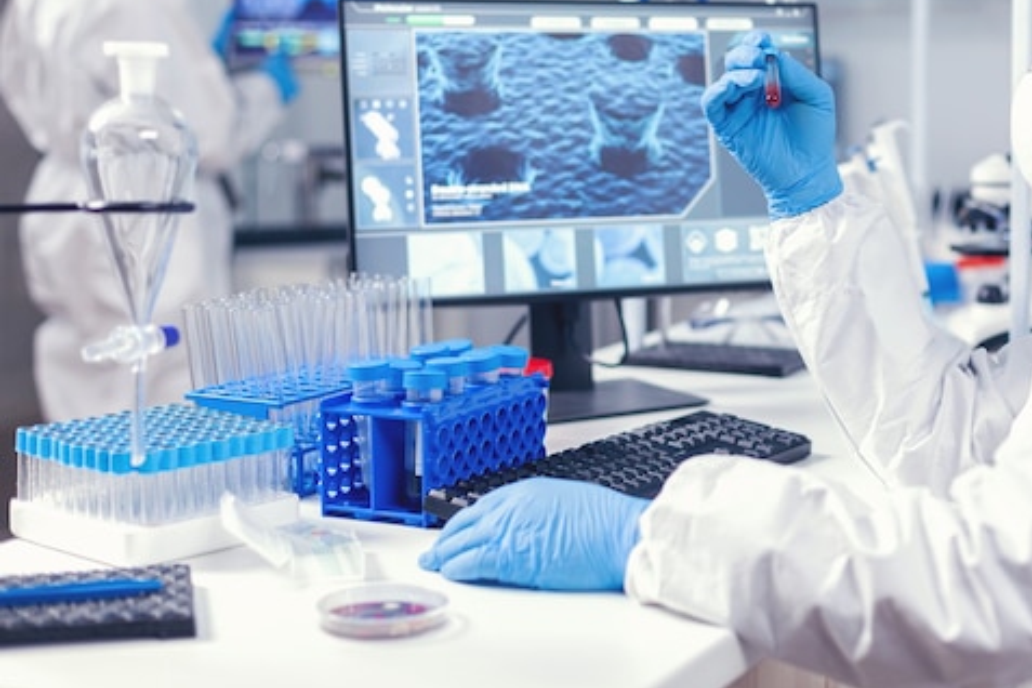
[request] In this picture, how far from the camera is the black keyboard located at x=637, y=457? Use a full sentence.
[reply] The camera is separated from the black keyboard located at x=637, y=457 by 232.0 centimeters.
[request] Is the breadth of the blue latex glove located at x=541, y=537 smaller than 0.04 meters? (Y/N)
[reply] N.
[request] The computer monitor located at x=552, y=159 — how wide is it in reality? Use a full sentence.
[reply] The computer monitor located at x=552, y=159 is approximately 44.9 centimeters in width.
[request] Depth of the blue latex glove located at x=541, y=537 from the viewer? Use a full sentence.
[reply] Seen from the camera, the blue latex glove located at x=541, y=537 lies at a depth of 202.8 centimeters.
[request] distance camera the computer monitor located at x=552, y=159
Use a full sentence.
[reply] Along the camera's viewing axis, the computer monitor located at x=552, y=159 is 269.4 centimeters out.
